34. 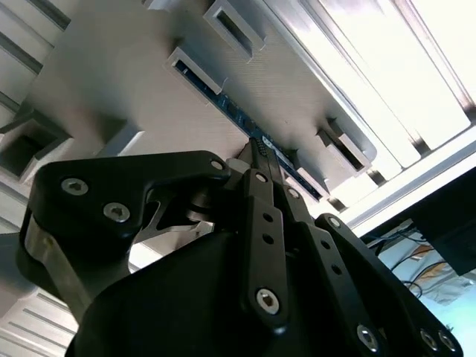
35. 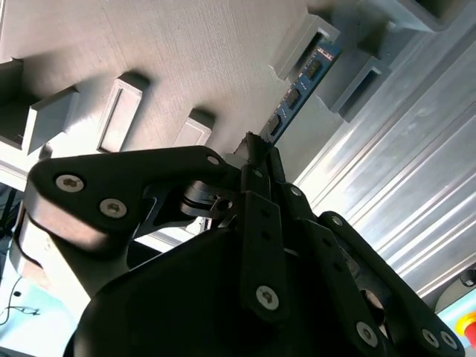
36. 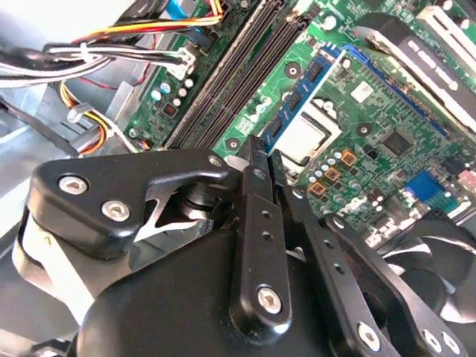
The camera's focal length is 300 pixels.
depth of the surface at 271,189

about 12.2 centimetres

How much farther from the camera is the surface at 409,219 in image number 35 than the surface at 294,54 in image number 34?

4.8 centimetres

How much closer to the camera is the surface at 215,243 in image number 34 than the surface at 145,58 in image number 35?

8.9 centimetres

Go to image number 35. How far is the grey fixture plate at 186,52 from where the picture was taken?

about 17.2 centimetres

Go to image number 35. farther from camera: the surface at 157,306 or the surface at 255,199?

the surface at 255,199

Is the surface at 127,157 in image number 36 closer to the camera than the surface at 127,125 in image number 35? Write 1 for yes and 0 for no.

1

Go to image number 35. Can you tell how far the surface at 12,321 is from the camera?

about 158.3 centimetres

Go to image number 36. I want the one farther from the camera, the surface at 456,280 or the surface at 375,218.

the surface at 375,218

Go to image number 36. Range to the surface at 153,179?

about 9.3 centimetres

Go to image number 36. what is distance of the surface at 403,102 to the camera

about 22.3 centimetres

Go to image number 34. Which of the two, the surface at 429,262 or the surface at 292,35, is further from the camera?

the surface at 429,262

